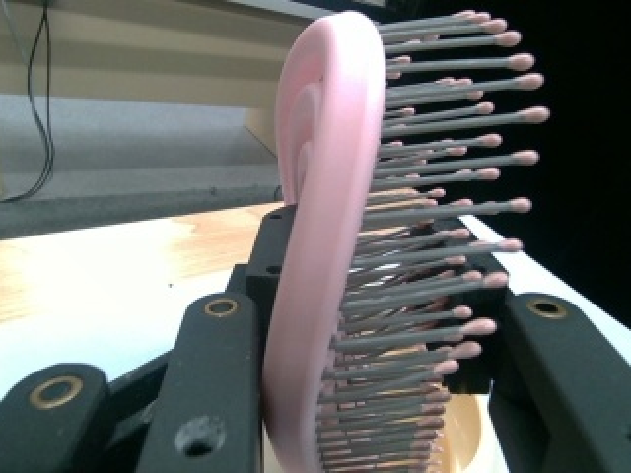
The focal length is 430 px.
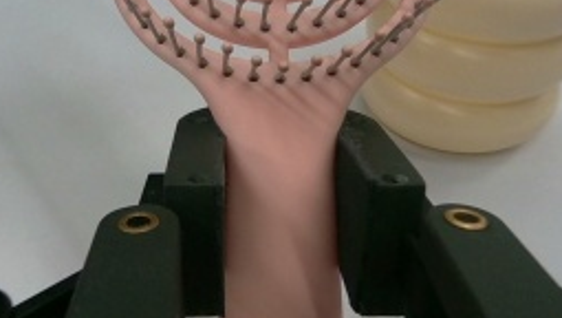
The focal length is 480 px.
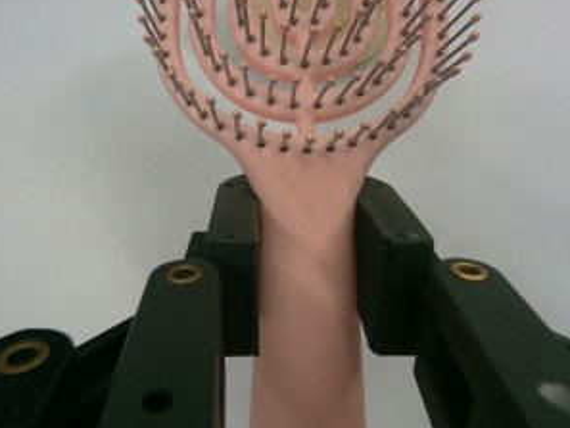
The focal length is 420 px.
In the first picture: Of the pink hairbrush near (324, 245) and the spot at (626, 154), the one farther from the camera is the spot at (626, 154).
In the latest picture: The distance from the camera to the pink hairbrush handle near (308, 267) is 9cm.
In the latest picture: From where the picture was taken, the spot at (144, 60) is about 26cm away.
